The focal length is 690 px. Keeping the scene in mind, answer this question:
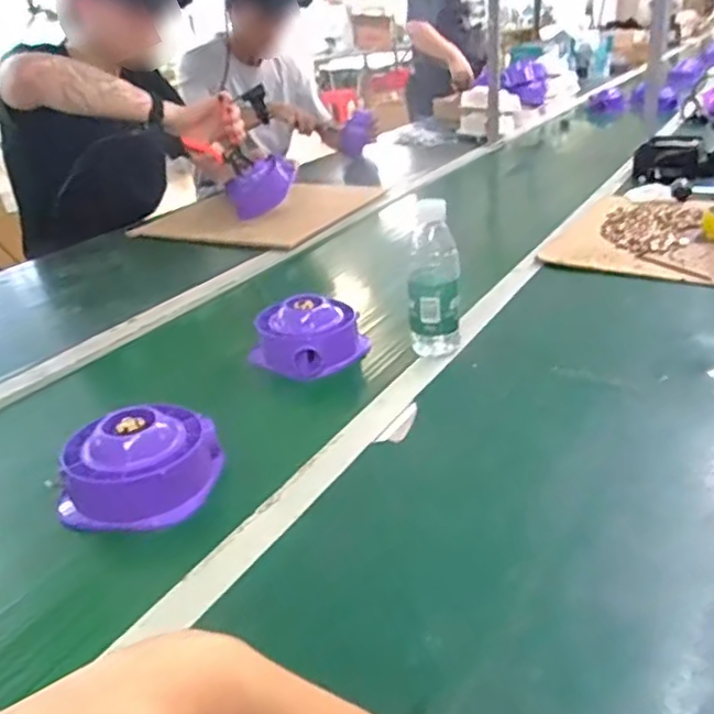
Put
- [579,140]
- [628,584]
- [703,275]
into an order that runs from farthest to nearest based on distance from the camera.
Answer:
[579,140] > [703,275] > [628,584]

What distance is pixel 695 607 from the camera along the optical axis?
478 millimetres

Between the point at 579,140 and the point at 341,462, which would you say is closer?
the point at 341,462

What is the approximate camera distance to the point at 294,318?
85.0 centimetres

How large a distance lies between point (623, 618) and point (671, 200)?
102.0 centimetres

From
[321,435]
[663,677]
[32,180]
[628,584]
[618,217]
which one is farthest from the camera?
[32,180]

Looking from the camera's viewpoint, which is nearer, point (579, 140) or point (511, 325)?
point (511, 325)

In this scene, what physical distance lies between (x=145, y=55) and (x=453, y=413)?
1144mm

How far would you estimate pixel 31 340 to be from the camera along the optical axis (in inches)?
40.40

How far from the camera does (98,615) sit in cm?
60.3

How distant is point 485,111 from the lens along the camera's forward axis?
1.913m

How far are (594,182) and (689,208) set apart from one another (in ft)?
3.974

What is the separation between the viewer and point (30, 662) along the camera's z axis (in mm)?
555

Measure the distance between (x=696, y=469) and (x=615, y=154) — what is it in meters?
2.039

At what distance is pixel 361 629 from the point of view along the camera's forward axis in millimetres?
484

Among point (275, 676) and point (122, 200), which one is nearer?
point (275, 676)

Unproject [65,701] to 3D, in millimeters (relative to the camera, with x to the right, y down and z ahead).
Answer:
(-86, 102, 205)

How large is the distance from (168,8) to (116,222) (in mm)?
455

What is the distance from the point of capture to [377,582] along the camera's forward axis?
52.4 centimetres

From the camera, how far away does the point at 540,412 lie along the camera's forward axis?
0.731 m

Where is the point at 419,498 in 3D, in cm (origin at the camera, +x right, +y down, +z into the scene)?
(5.6, 12.6, 61.2)

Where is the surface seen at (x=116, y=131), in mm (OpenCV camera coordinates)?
(-503, -471, 1445)

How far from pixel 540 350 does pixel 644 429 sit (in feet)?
0.587
